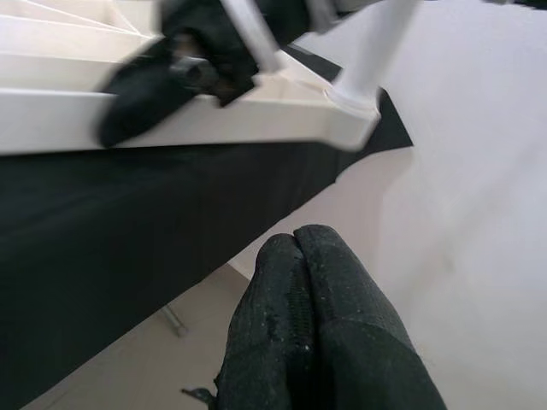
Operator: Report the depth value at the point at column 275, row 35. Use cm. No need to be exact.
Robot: 18 centimetres.
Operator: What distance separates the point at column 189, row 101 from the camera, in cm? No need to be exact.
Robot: 20 centimetres.
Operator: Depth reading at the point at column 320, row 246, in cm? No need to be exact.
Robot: 8 centimetres.
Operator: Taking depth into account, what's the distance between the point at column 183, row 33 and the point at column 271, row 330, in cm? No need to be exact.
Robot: 16 centimetres.
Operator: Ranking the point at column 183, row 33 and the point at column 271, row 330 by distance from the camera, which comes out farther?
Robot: The point at column 183, row 33.
